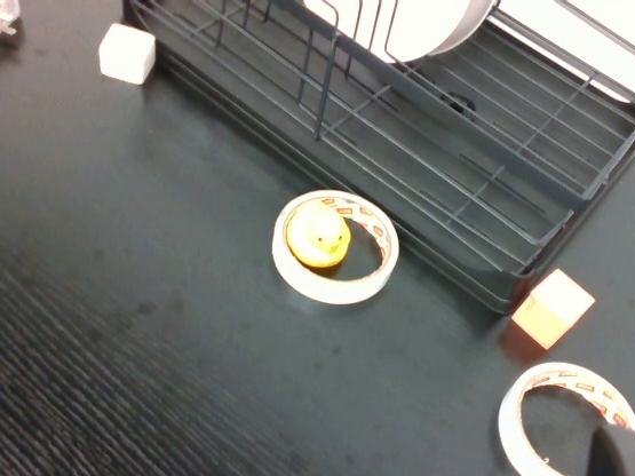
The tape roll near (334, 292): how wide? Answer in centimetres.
9.1
